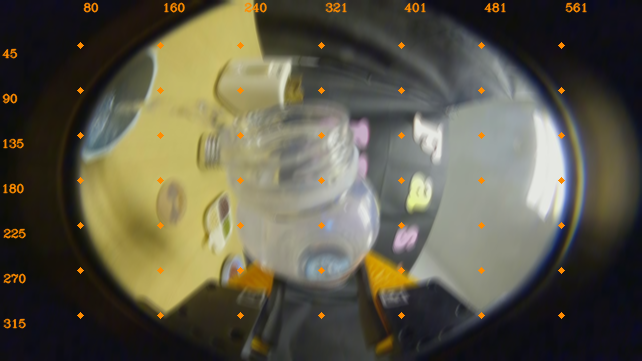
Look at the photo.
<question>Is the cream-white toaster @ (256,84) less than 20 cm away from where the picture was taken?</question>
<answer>no</answer>
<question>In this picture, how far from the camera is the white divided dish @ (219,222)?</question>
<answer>That's 36 cm.</answer>
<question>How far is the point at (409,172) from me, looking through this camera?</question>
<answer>Roughly 99 cm from the viewpoint.</answer>
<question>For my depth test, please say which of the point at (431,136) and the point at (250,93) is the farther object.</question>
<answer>The farther one is the point at (431,136).</answer>
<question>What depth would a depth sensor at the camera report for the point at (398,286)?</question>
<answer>8 cm from the camera.</answer>
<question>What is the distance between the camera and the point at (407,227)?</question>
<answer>Close to 104 cm.</answer>
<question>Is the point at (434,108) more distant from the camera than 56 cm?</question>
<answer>yes</answer>
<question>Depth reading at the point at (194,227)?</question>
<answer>It's roughly 26 cm from the lens.</answer>
